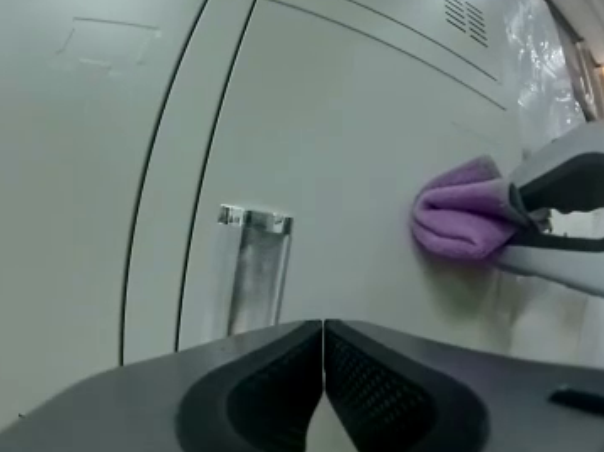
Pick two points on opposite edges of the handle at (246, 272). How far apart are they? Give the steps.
Actual size ≈ 4.0 cm
Opposite edges: (215, 271), (286, 274)
Size in the image = √((286 - 215)² + (274 - 271)²) = 71 px
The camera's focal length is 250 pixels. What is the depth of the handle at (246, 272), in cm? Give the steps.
Distance from the camera = focal length · actual size / size in the image = 250 · 4.0 / 71 = 14.1 cm
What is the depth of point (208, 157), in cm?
13.5
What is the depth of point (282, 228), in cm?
14.5
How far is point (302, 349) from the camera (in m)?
0.09
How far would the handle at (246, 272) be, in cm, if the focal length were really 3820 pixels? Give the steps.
Distance from the camera = focal length · actual size / size in the image = 3820 · 4.0 / 71 = 215.2 cm
